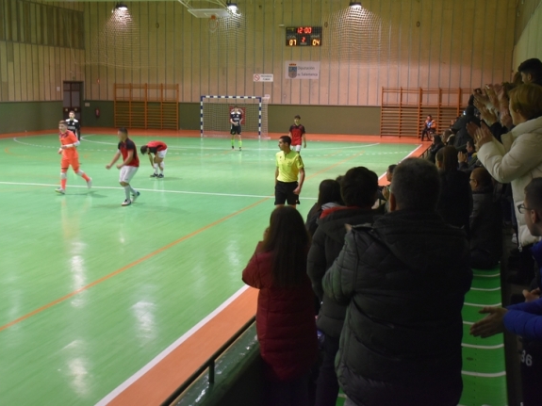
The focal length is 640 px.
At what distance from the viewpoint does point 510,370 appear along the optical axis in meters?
5.11

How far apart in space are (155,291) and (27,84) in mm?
33153

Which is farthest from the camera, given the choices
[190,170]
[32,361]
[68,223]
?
[190,170]

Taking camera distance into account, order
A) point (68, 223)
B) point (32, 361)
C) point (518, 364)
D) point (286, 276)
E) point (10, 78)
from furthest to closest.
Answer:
point (10, 78) → point (68, 223) → point (32, 361) → point (518, 364) → point (286, 276)

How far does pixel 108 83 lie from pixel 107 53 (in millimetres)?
2060

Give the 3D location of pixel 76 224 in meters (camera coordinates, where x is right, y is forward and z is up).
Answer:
(-3.92, 13.19, -0.44)

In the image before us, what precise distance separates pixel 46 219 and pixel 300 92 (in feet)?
92.3

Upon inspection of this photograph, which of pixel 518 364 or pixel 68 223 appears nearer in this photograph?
pixel 518 364

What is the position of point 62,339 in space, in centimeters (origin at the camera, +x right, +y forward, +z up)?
(-226, 709, -148)

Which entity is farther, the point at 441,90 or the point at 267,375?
the point at 441,90

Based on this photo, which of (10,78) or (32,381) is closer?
(32,381)

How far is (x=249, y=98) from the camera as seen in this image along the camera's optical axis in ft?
133

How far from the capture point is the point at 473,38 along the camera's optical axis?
3636 cm

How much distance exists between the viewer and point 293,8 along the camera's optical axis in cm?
3891

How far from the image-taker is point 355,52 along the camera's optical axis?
3836 centimetres

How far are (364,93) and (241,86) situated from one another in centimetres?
778

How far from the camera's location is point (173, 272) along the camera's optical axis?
9744 mm

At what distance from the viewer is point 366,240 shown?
308 centimetres

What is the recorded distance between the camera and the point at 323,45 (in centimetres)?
3878

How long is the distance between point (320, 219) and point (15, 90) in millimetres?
36951

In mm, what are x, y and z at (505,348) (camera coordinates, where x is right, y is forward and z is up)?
(2003, 5430, -1240)

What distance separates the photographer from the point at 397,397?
3.11 meters

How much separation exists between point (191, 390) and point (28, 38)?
124 ft
